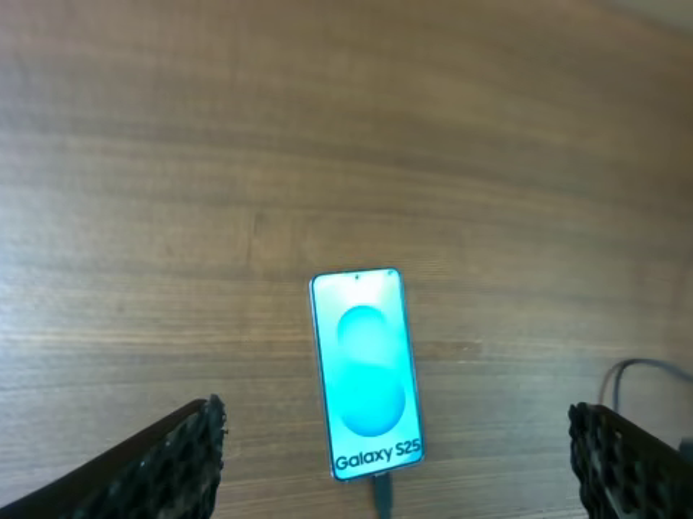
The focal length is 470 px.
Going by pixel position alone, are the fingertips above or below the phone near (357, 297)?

below

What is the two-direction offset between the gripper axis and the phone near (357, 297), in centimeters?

left by 3.5cm / down by 10.5cm

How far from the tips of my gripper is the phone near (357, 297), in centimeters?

25.4cm

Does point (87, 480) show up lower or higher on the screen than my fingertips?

lower

